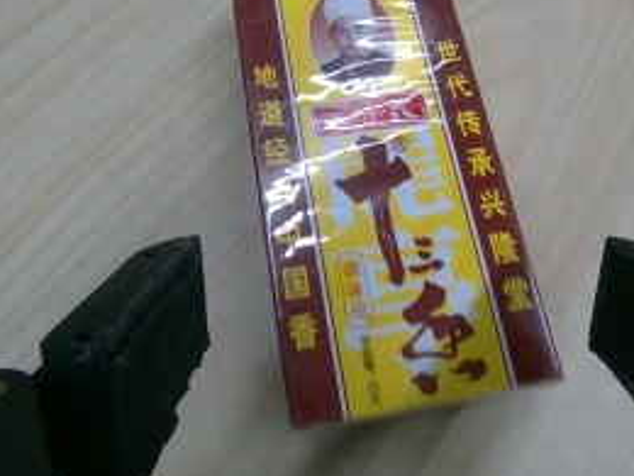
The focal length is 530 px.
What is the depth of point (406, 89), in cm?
13.3
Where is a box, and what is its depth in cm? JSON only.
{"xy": [408, 308], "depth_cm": 11.6}
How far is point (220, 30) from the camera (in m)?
0.167
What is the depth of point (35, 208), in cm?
14.7
